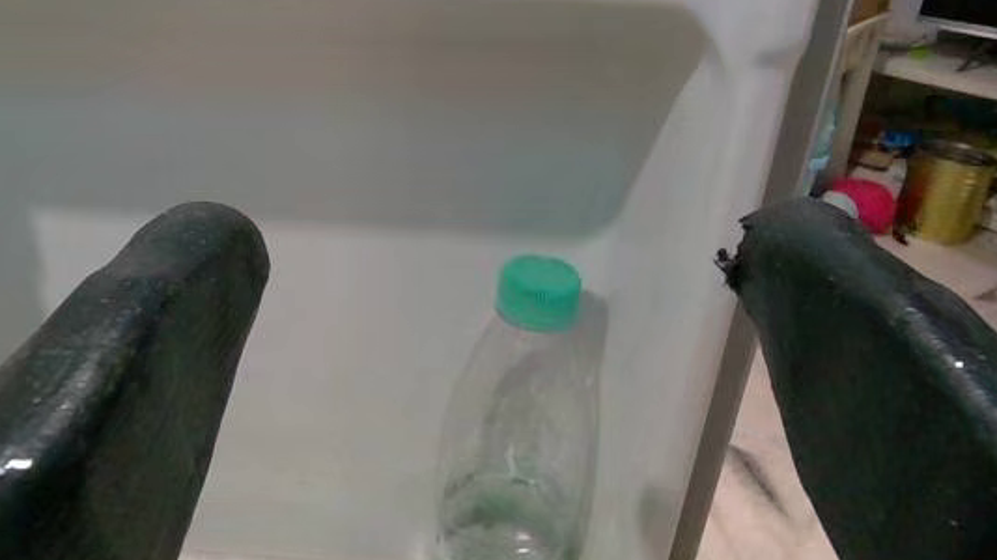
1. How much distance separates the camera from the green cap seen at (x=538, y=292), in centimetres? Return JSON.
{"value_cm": 25.0}
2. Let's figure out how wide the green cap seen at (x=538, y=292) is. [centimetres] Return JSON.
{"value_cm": 2.9}
